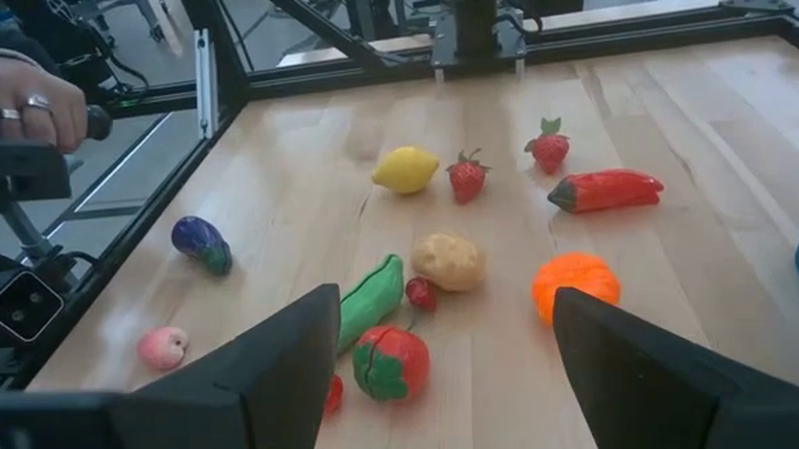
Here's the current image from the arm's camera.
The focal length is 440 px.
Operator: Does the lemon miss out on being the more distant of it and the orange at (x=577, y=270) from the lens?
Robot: No.
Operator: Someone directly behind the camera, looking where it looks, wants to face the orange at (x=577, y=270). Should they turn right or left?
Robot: Right.
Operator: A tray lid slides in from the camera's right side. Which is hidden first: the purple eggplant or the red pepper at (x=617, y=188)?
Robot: The red pepper.
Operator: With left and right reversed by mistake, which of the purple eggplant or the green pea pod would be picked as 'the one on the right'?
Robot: The purple eggplant.
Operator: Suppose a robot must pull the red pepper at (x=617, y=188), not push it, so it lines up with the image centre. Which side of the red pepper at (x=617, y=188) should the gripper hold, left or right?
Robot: Left.
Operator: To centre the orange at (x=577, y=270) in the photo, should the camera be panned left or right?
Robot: Right.
